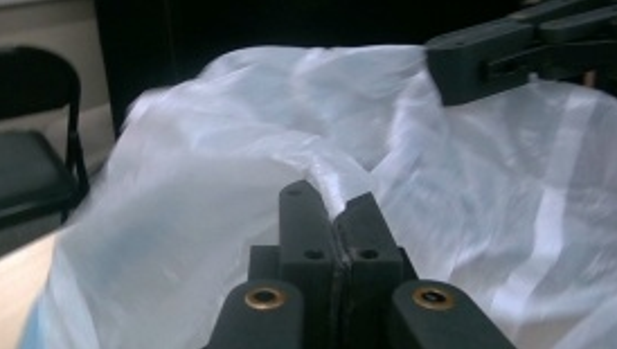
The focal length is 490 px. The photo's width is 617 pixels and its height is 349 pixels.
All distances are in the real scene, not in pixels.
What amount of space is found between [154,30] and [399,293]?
159.2 cm

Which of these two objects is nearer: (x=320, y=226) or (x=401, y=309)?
(x=401, y=309)

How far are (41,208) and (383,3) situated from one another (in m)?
0.934

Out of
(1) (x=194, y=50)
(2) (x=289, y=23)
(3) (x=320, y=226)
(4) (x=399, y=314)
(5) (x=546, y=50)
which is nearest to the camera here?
(4) (x=399, y=314)

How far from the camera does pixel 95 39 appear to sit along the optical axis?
1712 mm

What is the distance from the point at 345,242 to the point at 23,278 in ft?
1.820

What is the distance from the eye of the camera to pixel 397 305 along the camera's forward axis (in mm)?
72

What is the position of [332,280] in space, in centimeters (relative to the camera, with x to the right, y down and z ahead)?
(0.4, 1.8, 8.2)

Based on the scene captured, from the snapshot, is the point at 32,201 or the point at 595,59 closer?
the point at 595,59

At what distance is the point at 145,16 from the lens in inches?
58.10

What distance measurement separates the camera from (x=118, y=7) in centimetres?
142.4

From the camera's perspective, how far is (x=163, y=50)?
1553 mm

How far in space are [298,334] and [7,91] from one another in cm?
103.8

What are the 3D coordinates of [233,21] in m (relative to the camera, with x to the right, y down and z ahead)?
(-0.230, -0.463, 1.474)

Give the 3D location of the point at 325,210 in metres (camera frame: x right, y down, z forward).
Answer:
(0.003, 0.008, 0.106)

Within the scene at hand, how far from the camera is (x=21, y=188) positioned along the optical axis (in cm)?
105.4

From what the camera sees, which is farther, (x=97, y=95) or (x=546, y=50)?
(x=97, y=95)

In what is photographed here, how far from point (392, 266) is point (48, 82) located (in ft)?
3.414

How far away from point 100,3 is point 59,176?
578 mm

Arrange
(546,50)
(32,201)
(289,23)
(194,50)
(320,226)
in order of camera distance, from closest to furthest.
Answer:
1. (320,226)
2. (546,50)
3. (32,201)
4. (289,23)
5. (194,50)

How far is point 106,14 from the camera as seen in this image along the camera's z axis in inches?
55.75

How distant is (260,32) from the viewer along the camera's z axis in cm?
143.8

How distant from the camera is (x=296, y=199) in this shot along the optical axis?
4.43 inches
